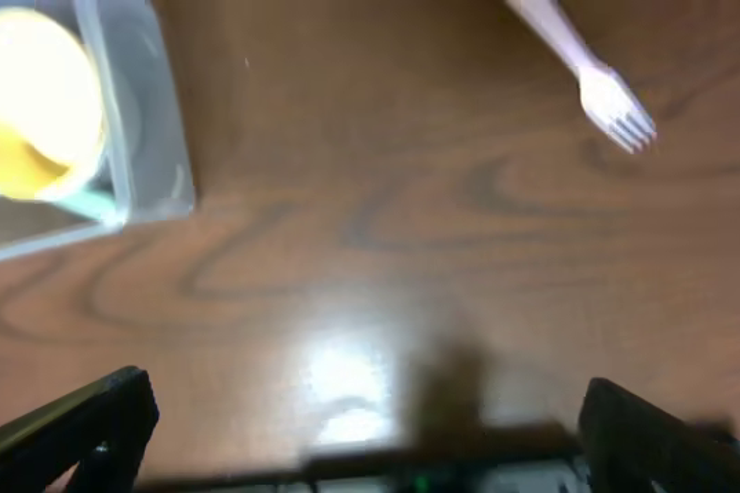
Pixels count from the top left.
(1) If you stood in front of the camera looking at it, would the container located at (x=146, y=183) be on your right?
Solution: Yes.
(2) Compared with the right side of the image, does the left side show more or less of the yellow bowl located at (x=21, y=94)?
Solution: More.
